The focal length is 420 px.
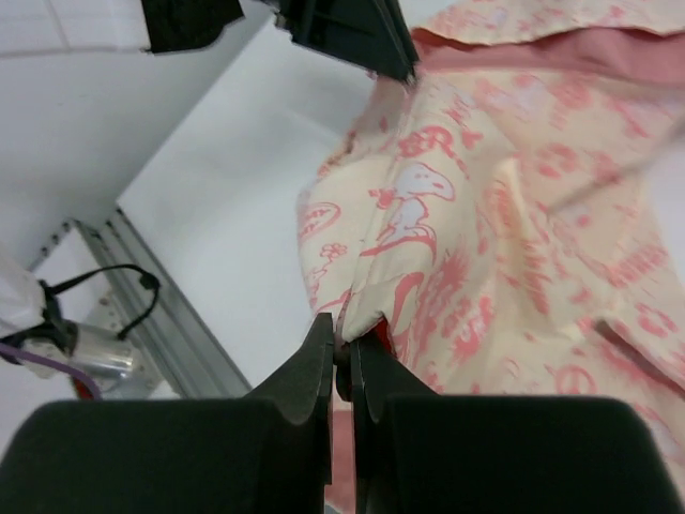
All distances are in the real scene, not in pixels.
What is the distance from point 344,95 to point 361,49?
308 millimetres

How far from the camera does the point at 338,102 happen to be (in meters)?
0.584

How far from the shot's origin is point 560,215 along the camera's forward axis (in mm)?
367

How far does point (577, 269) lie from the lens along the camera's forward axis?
0.333 meters

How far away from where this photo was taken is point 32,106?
0.665 meters

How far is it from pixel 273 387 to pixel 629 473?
2.55 inches

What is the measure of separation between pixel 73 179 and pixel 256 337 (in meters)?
0.530

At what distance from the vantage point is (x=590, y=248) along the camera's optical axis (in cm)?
34.8

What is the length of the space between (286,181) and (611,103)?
380 mm

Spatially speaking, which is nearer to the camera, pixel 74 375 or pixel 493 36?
pixel 493 36

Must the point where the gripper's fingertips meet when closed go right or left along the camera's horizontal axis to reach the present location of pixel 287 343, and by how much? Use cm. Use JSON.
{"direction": "left", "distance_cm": 6.8}

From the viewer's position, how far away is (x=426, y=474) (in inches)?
1.45

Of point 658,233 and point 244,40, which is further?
point 244,40

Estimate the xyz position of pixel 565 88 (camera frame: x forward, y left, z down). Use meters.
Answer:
(0.414, -0.214, -0.173)

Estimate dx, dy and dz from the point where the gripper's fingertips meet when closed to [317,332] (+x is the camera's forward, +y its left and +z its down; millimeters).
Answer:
(-27, 7, -1)

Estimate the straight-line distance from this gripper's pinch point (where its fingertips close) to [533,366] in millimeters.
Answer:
223

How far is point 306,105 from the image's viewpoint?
611 millimetres

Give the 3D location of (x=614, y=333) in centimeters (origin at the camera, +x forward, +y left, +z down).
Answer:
(31.7, -20.1, 5.4)

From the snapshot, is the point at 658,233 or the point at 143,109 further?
the point at 143,109

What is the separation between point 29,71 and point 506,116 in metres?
0.701

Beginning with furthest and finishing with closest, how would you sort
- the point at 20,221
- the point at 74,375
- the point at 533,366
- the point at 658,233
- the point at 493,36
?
the point at 20,221
the point at 74,375
the point at 493,36
the point at 658,233
the point at 533,366

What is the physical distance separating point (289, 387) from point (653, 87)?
0.456 metres

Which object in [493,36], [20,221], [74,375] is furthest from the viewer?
[20,221]

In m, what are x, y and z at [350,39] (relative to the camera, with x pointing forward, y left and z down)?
(0.291, 0.000, -0.155)

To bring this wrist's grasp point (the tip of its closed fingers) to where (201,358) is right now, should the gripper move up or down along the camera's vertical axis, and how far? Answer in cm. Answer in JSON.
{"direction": "down", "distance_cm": 9.8}

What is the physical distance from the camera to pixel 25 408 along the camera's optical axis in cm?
3.3

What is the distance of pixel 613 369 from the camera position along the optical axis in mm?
308
